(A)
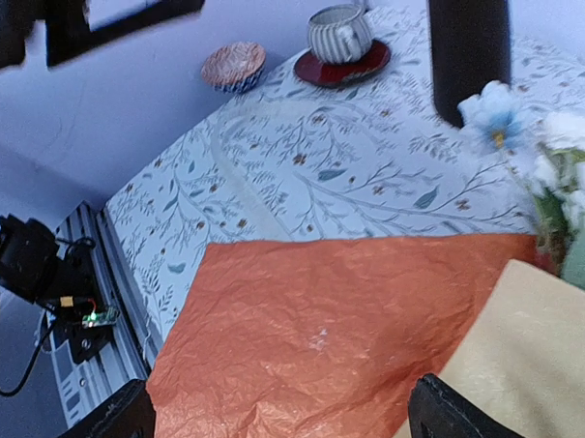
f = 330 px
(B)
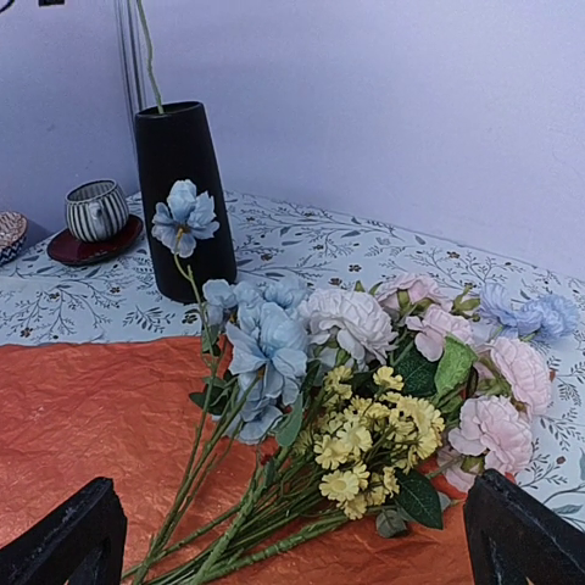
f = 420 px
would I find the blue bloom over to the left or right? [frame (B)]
Left.
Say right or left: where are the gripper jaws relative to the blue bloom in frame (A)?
Left.
